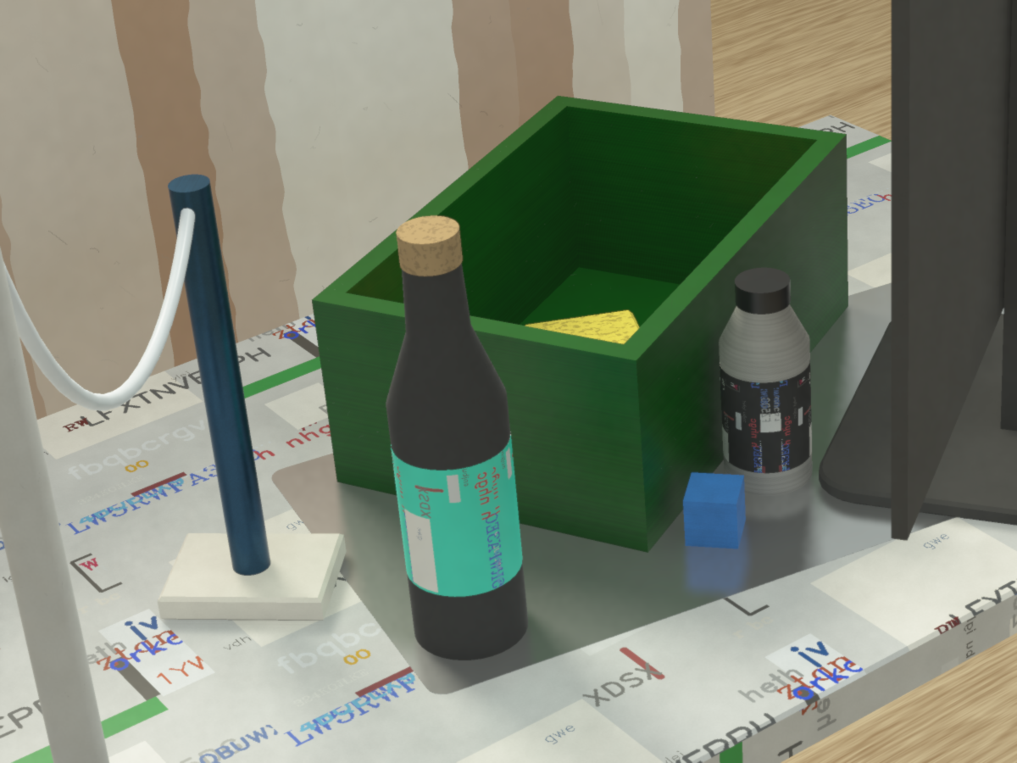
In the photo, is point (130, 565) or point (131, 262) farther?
point (131, 262)

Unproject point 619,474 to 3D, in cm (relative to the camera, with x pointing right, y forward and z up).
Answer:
(5.9, 124.4, -5.0)

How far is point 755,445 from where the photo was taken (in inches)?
50.61

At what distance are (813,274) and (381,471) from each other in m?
0.297

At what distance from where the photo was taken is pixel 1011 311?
4.210 ft

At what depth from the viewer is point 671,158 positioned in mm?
1479

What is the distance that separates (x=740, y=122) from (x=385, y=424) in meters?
0.319

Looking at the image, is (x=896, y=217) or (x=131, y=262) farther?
(x=131, y=262)

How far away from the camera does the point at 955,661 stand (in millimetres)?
1196

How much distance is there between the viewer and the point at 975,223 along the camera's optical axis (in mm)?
1179

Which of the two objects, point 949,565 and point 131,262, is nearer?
point 949,565

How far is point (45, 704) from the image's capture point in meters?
0.954

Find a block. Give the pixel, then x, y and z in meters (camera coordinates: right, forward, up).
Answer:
(714, 510), at (0.111, 1.248, -0.069)

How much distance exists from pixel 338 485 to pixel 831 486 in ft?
0.932

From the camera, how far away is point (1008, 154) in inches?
48.74

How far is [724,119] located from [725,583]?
14.00 inches

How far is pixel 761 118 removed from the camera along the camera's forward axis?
382.7 centimetres

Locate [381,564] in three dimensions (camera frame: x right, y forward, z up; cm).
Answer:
(-6.9, 127.3, -10.0)
